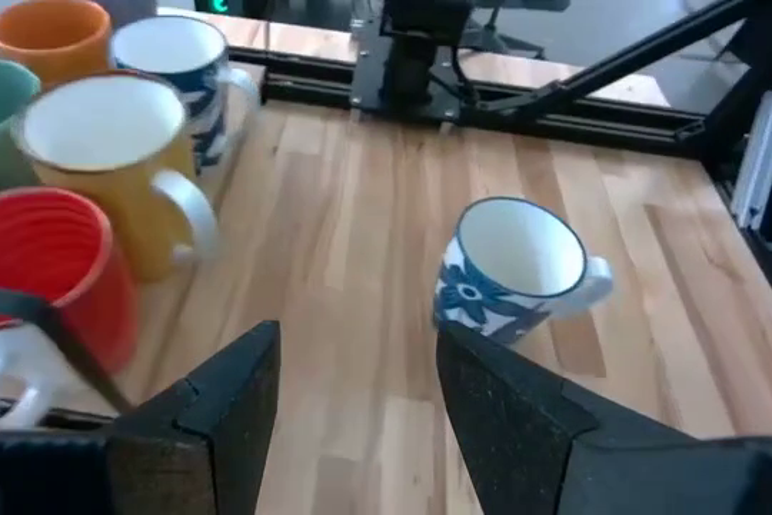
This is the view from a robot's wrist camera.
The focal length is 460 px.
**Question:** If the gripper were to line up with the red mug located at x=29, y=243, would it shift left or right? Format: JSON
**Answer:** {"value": "left"}

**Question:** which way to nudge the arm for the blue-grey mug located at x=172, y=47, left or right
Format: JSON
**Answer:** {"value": "left"}

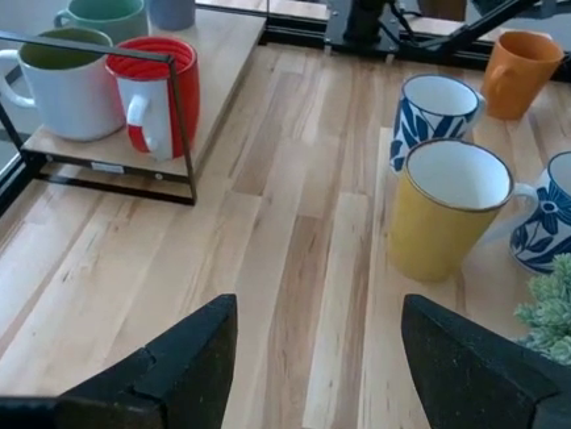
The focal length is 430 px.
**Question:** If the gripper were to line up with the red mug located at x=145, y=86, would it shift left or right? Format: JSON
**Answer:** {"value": "left"}

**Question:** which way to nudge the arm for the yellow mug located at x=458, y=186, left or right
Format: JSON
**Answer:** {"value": "right"}

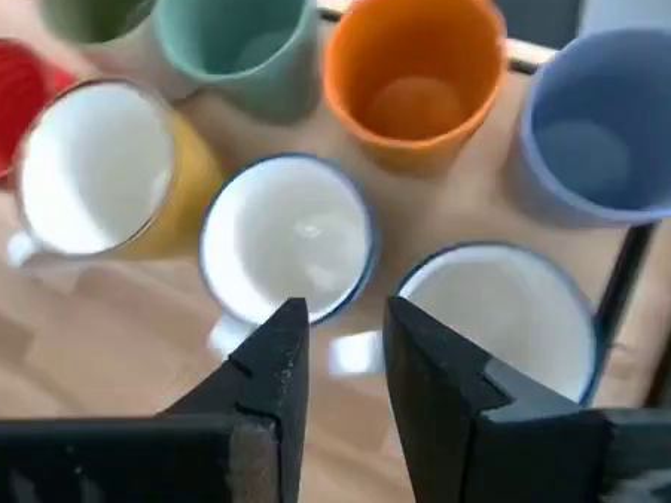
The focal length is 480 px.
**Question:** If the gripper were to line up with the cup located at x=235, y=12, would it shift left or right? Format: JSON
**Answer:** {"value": "left"}

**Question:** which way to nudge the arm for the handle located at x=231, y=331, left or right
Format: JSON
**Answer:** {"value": "left"}

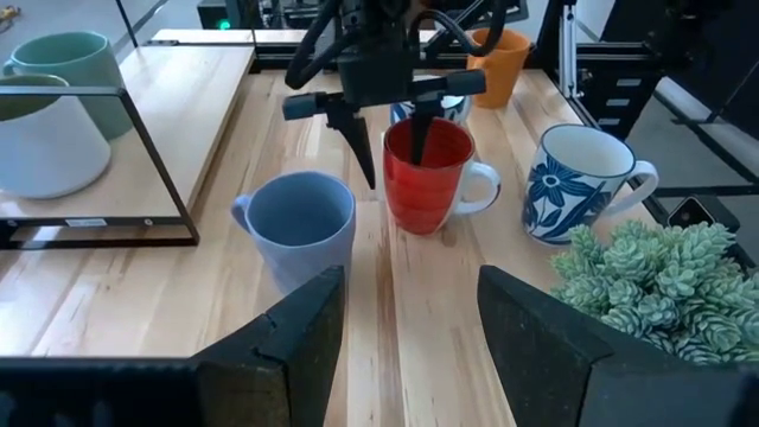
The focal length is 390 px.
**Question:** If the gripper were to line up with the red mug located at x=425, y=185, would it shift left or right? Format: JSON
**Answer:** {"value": "right"}

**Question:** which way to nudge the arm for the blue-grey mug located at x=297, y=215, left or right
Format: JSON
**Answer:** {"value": "left"}

